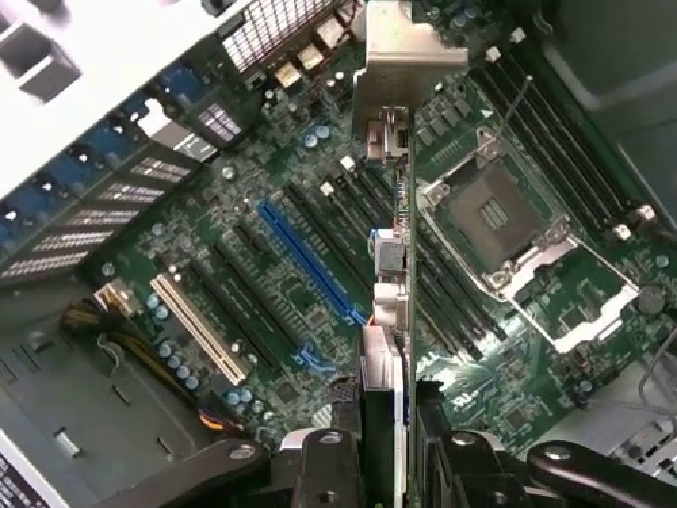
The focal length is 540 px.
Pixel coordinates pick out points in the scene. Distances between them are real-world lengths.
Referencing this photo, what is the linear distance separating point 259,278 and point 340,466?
26.3 cm

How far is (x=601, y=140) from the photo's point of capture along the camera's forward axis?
1.152 feet

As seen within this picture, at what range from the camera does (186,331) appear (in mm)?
352

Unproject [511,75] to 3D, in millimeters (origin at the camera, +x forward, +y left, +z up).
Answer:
(345, -114, 118)

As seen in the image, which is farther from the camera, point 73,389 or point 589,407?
point 589,407

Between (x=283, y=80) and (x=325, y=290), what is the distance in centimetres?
13.4

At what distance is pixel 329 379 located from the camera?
35.8cm

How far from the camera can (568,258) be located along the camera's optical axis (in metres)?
0.357

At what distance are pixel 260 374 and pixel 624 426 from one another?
0.870 ft

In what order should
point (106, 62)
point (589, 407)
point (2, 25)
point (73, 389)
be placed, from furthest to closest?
point (589, 407) → point (2, 25) → point (73, 389) → point (106, 62)

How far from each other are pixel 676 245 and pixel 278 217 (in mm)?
252

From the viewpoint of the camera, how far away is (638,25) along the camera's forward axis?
0.261 meters

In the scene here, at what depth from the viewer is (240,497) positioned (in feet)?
0.314

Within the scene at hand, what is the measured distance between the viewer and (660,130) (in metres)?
0.300

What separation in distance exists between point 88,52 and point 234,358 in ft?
0.741

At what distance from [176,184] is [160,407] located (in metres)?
0.138

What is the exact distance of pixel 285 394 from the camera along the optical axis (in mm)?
357

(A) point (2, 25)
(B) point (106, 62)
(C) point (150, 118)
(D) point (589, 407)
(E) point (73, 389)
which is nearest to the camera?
(B) point (106, 62)

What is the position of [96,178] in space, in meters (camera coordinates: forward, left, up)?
(0.241, 0.108, 0.034)

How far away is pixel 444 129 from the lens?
0.345 meters

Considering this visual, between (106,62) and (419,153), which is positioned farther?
(419,153)

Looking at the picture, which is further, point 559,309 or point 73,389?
point 559,309

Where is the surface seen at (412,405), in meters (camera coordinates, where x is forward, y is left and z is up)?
(0.137, -0.019, -0.039)
